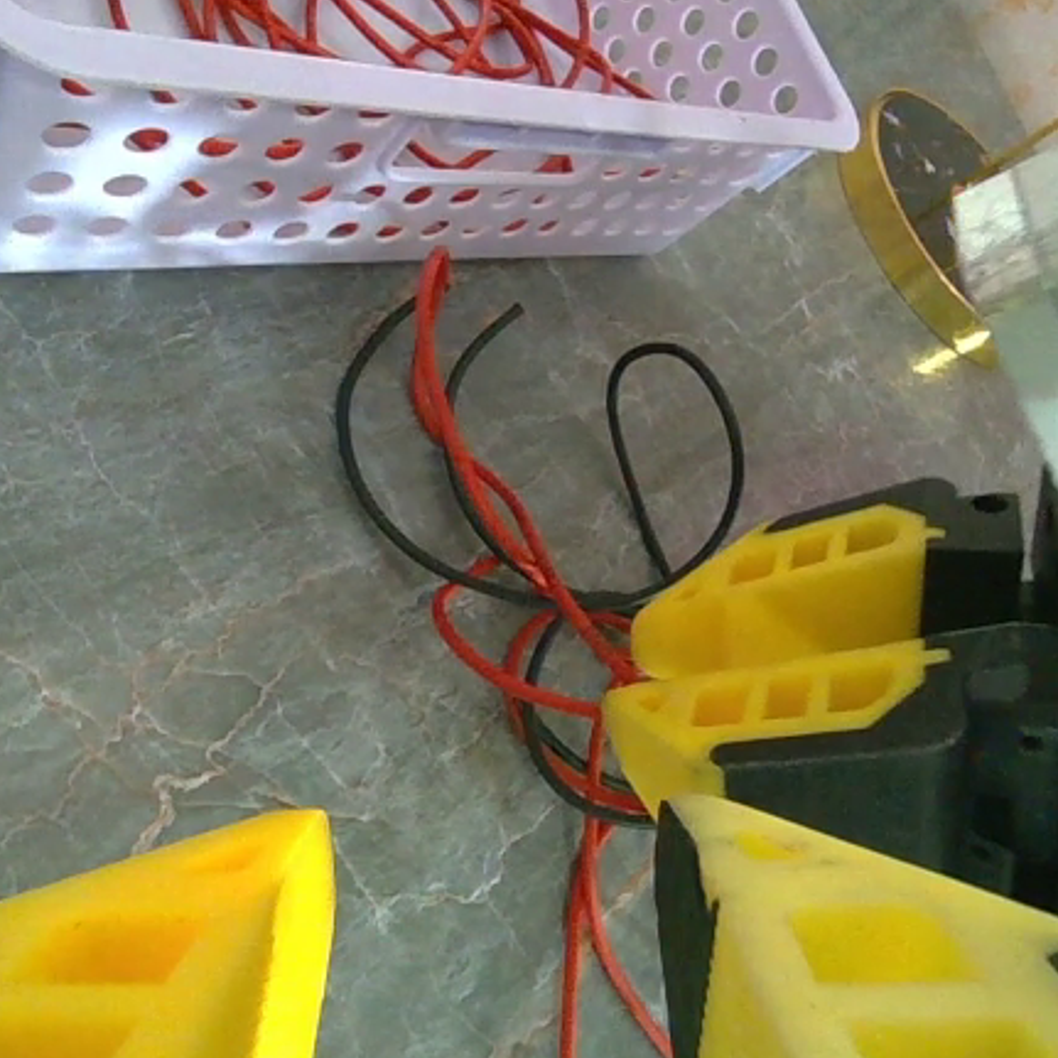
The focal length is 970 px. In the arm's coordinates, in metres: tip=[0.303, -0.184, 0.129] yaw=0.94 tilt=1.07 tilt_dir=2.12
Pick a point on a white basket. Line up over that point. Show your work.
White basket: pixel (38, 177)
Spot straight below the gripper: (138, 925)
Gap right in the picture ~ -0.053 m
Gap up in the picture ~ 0.123 m
Picture right, in the arm's axes = (cos(yaw), sin(yaw)) = (cos(0.94), sin(0.94)) = (0.590, 0.808)
Picture up, in the arm's axes = (-sin(yaw), cos(yaw)) = (-0.808, 0.590)
Move = gap right * picture right + gap up * picture up = -0.053 * (0.590, 0.808) + 0.123 * (-0.808, 0.590) = (-0.131, 0.030) m
Target = tip + move = (0.303, -0.184) + (-0.131, 0.030) = (0.172, -0.154) m
Distance to move = sqrt((-0.131)**2 + 0.030**2) = 0.134 m
Lined up before moving (within 0.02 m)? 0.134 >= 0.02, so no
